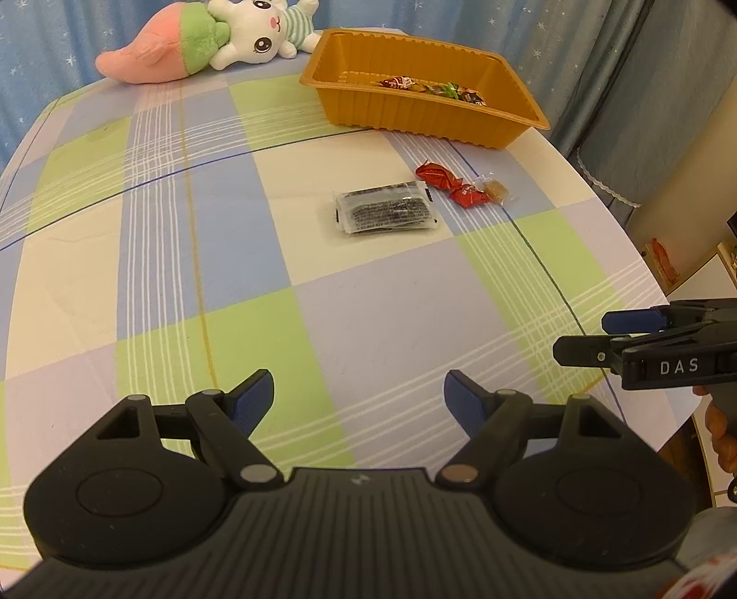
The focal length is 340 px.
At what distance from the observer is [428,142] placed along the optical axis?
36.8 cm

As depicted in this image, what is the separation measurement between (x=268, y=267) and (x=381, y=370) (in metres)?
0.12

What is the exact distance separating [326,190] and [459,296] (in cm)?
15.4

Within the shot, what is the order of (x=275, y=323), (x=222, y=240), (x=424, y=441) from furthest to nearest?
(x=222, y=240) → (x=275, y=323) → (x=424, y=441)

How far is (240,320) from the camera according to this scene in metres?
0.24

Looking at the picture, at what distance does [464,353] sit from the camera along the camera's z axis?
0.24 metres

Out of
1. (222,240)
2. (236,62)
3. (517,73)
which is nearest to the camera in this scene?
(222,240)

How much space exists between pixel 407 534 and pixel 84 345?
284 mm

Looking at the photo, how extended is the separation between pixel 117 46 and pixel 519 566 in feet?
2.87

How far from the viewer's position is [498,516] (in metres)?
0.05

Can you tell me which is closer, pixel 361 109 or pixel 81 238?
pixel 81 238

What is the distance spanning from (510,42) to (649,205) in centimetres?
98.0

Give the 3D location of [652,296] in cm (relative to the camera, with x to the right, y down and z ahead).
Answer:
(33.5, 0.5, 28.7)

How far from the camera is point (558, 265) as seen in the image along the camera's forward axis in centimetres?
29.3

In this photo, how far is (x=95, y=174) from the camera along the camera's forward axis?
0.995 feet

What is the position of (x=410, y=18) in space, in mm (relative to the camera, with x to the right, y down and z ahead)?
(133, -727, 690)

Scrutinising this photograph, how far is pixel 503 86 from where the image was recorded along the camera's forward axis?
389 millimetres

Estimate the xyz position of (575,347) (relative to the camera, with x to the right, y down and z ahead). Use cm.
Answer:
(13.3, 3.4, 18.1)

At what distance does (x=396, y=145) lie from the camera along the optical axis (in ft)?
1.17

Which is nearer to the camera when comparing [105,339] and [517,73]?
[105,339]

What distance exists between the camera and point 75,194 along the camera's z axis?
28.7 centimetres

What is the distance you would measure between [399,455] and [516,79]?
1.530 ft

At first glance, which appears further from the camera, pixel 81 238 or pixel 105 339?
pixel 81 238
